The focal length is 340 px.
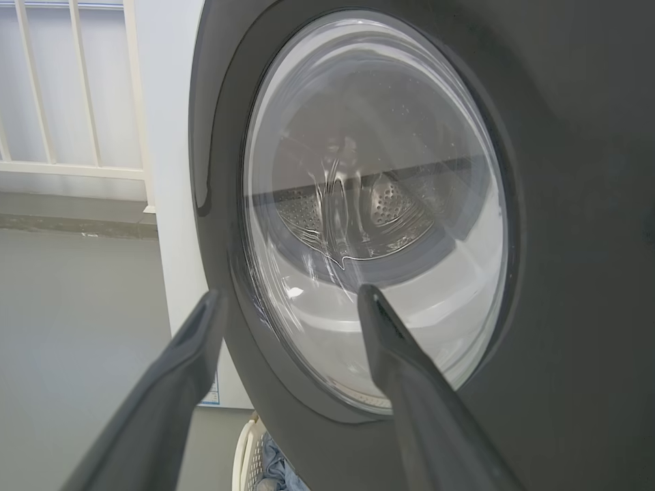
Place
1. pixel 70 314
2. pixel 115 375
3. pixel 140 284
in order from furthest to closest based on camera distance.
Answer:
pixel 140 284, pixel 70 314, pixel 115 375

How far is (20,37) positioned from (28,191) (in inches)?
22.79

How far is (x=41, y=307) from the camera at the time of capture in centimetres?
80.3

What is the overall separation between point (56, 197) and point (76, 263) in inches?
18.13

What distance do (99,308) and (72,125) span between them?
0.688 metres

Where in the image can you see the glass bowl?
(372, 205)

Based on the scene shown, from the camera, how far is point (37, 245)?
3.473 ft

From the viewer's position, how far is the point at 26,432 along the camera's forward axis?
1.734 ft

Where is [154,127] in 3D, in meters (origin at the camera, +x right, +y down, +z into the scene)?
(-0.203, -0.138, 0.379)

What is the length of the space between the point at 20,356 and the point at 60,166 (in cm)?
76.4

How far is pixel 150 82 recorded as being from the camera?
1.164 feet

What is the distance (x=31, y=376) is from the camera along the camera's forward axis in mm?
626

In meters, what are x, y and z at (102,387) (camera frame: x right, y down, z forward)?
(-0.440, 0.278, 0.631)

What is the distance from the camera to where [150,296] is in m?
0.900

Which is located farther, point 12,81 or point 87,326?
point 12,81

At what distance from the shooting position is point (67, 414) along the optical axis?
57.1 cm

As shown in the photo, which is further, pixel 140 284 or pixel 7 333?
pixel 140 284

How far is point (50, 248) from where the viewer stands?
41.47 inches
